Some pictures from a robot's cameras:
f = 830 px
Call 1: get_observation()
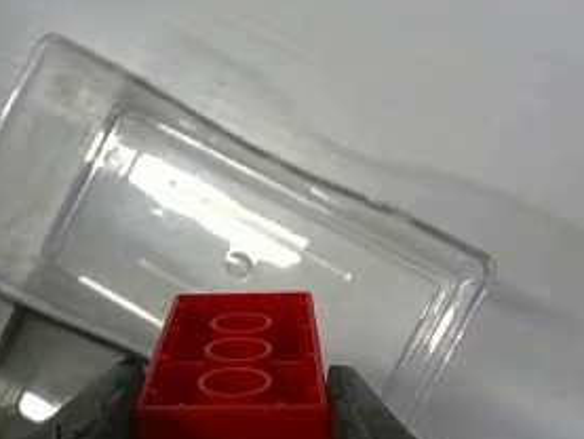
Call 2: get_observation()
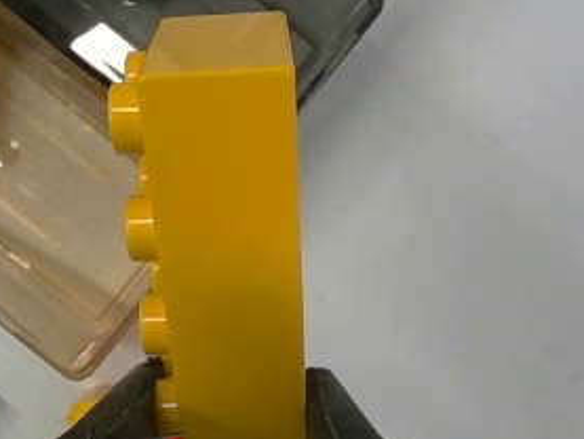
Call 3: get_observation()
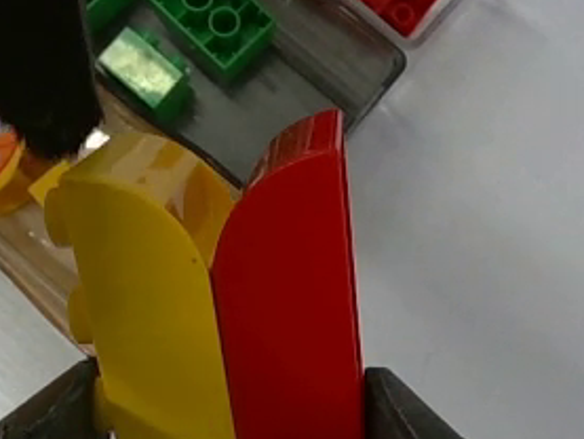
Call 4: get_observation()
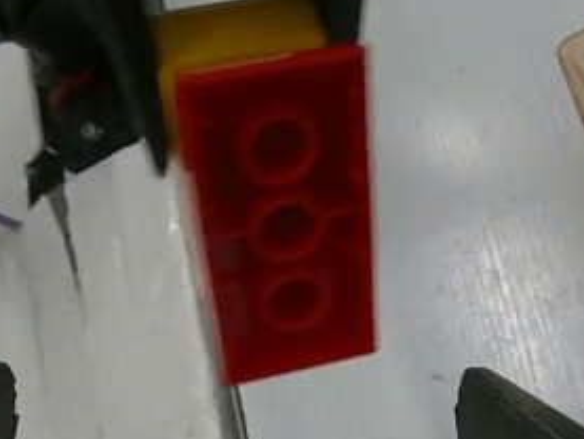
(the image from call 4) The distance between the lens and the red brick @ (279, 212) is 14.5 cm.
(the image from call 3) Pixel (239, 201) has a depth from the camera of 11.5 cm.
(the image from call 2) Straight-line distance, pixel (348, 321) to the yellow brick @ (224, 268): 22.7 cm.
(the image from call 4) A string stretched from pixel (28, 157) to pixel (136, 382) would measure 21.6 cm.
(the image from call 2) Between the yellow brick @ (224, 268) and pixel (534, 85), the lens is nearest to the yellow brick @ (224, 268).
